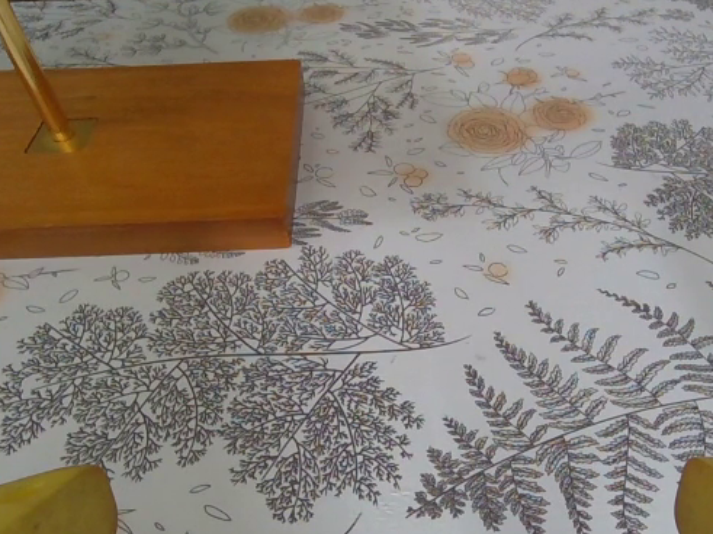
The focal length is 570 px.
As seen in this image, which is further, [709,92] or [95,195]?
[709,92]

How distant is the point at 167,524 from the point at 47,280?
11.6 centimetres

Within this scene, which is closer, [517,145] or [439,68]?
[517,145]

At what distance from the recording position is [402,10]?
1.227 feet

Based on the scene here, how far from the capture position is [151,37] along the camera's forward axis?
1.186 ft

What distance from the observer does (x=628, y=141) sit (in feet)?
0.895

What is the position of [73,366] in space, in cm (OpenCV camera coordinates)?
(-9.9, 3.5, 20.2)

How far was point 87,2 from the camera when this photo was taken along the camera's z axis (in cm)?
39.9

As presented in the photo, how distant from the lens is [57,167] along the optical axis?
0.249 m

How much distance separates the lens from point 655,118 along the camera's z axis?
285mm

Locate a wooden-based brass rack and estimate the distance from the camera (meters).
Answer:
(111, 161), 0.250 meters

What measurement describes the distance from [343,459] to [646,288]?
13.2cm

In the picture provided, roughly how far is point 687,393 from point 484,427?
70 mm

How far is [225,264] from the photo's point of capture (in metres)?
0.231

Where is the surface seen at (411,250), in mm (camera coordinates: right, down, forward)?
(23, -7, 231)

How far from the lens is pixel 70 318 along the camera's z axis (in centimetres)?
21.6

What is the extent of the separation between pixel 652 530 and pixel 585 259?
0.343 feet

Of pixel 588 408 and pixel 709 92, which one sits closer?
pixel 588 408
